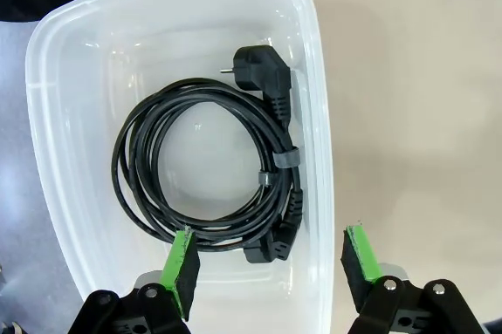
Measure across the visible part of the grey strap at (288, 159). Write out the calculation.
True size: about 2.1 cm
Edge pixels: (274, 162), (299, 157)
Apparent size = sqrt((299 - 274)^2 + (162 - 157)^2) = 25 px
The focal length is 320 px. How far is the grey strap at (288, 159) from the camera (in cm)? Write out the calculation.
Distance = focal length * true size / apparent size = 320 * 2.1 / 25 = 26.9 cm
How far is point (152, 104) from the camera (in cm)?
26.9
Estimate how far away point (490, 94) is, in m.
0.290
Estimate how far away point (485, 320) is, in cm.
37.4
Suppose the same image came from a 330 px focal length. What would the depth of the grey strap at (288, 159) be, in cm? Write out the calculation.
Distance = focal length * true size / apparent size = 330 * 2.1 / 25 = 27.7 cm
